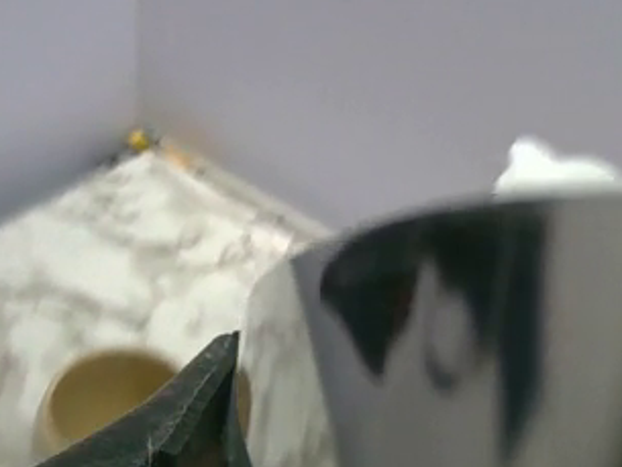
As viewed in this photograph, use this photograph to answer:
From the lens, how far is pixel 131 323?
626mm

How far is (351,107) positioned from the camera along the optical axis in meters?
0.66

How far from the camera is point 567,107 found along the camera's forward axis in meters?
0.54

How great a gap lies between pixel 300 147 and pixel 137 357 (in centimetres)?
29.0

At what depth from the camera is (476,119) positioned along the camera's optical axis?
0.59 m

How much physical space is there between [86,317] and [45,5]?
0.26 m

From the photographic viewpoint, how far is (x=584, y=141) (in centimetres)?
54.6

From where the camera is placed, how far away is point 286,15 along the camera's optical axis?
2.170 ft

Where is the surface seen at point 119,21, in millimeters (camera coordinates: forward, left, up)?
(756, 174, 194)

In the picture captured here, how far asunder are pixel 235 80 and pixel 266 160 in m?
0.08

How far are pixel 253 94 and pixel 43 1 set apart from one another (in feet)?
0.61

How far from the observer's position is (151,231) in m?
0.71

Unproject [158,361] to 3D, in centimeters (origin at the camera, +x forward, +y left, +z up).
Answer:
(49.1, 9.1, -7.8)

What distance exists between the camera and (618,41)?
499mm

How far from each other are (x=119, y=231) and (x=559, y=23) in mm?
401

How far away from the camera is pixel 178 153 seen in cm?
81.3

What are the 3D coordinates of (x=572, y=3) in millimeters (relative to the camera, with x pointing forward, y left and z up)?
(507, -170, 150)
